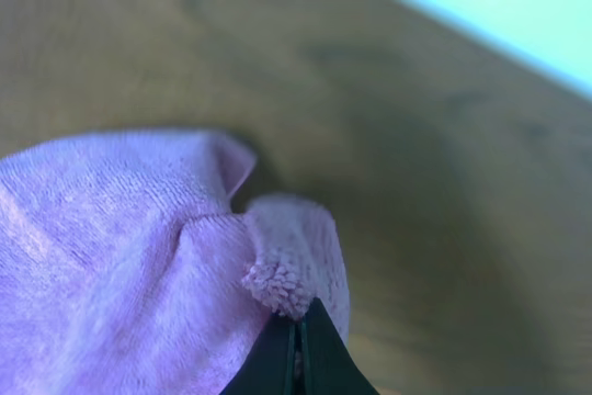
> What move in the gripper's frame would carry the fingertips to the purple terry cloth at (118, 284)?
94 millimeters to the left, 52 millimeters down, 81 millimeters forward
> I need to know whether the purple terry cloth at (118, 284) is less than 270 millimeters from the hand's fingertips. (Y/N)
Y
